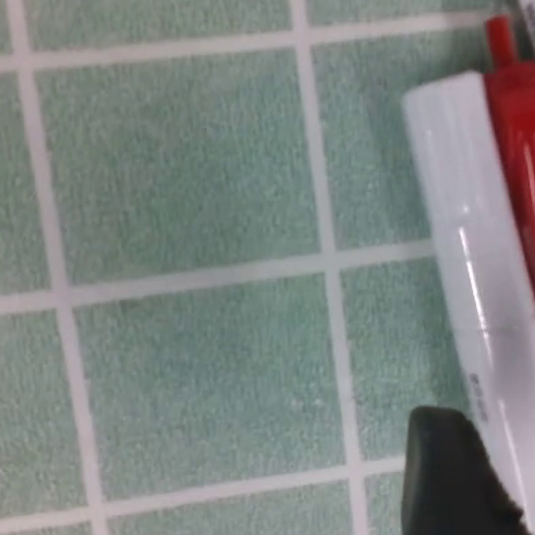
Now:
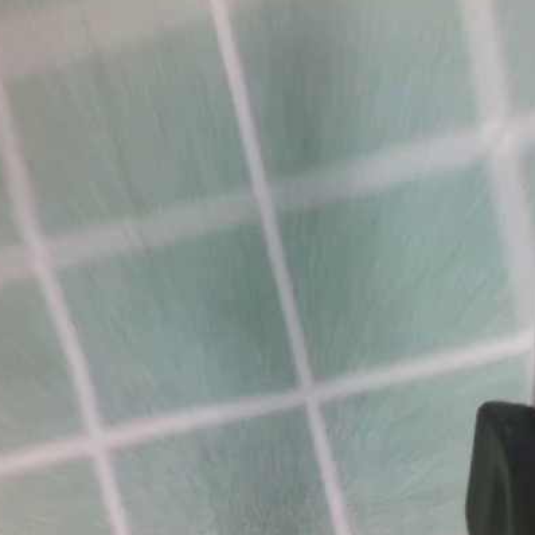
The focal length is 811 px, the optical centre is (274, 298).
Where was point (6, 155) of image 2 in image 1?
out of view
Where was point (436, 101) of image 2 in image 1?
out of view
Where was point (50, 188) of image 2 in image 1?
out of view
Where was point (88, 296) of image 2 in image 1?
out of view
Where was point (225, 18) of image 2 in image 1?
out of view
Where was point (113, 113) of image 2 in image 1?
out of view
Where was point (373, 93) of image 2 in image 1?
out of view
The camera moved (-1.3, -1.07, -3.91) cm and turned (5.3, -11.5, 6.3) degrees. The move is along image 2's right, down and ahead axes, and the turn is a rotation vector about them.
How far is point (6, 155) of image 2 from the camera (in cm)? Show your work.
In image 1: out of view, so can't triangulate
Depth: about 18.3 cm
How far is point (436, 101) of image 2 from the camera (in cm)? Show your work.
In image 1: out of view, so can't triangulate
Depth: about 17.4 cm
